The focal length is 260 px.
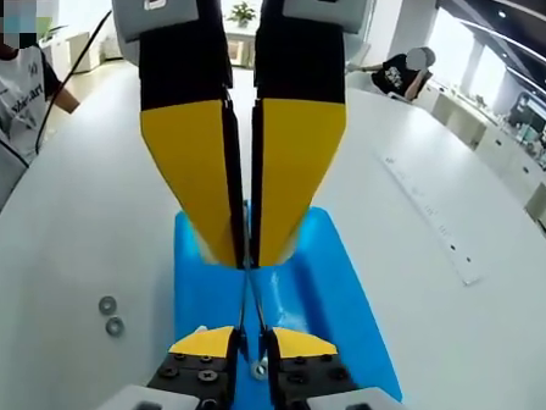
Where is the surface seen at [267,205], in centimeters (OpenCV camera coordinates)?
(-0.1, 0.0, 6.6)

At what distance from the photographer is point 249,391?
0.140 metres

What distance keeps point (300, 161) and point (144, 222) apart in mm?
215

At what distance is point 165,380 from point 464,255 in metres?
0.389

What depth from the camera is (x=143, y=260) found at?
0.200 meters

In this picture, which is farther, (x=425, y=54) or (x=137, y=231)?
(x=425, y=54)

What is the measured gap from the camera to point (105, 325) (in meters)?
0.149

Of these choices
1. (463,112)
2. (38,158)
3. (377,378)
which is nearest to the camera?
(377,378)

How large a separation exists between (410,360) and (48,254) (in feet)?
1.143

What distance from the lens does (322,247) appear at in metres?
0.206

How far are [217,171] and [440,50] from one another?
484.1 centimetres

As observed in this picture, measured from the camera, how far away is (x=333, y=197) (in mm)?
321

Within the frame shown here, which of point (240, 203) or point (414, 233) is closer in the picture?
point (240, 203)

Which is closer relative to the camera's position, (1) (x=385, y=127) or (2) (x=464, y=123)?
(1) (x=385, y=127)

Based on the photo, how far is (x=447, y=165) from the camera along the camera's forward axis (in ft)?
1.720

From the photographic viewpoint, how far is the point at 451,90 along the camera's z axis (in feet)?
7.886

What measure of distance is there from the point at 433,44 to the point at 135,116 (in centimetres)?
469.5

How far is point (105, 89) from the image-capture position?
48.2 centimetres

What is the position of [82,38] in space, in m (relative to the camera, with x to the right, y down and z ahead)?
(-2.697, -2.473, 2.370)

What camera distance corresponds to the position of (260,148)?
6.1 cm

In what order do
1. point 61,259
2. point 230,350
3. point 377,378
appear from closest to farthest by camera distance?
1. point 230,350
2. point 377,378
3. point 61,259

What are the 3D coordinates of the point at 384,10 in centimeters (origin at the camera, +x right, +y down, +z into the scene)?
(183.8, -310.8, 296.6)

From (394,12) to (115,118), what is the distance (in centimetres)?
436.8
